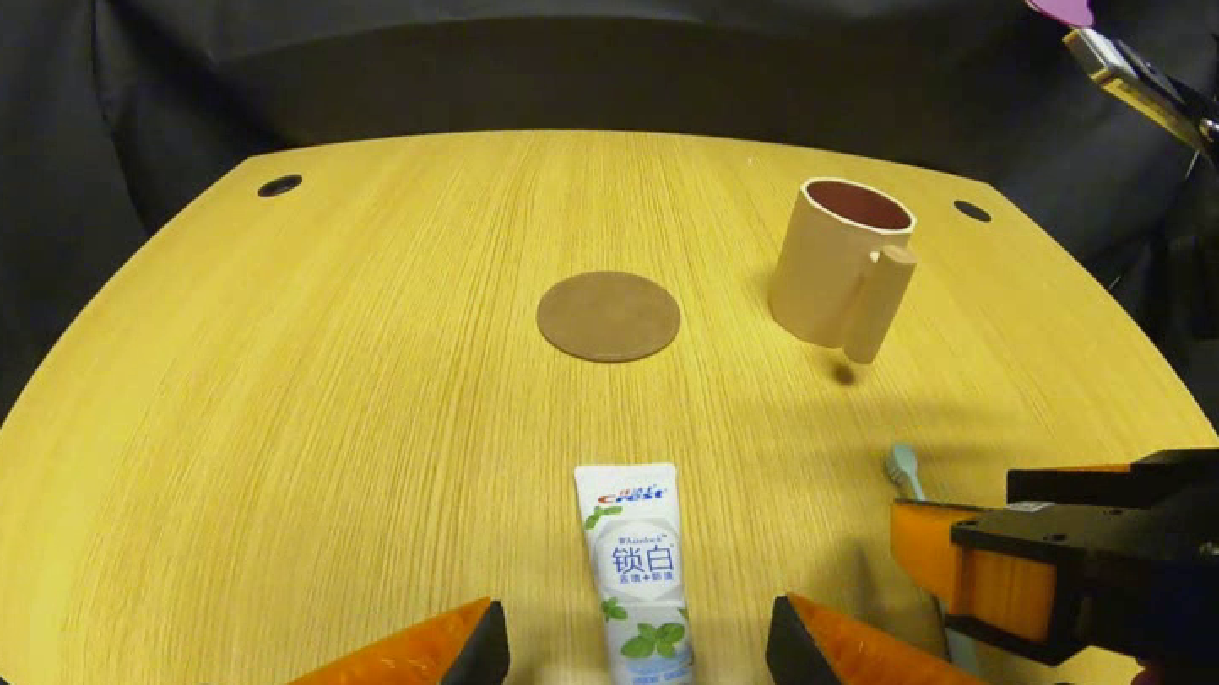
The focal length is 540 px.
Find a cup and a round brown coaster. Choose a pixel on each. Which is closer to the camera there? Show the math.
Cup: at (841, 262), depth ≈ 28.3 cm
Round brown coaster: at (608, 316), depth ≈ 32.9 cm
Depths: 28.3 < 32.9
Closer: cup
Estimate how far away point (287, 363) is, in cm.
27.7
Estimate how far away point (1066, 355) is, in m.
0.37
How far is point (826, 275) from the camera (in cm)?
29.4
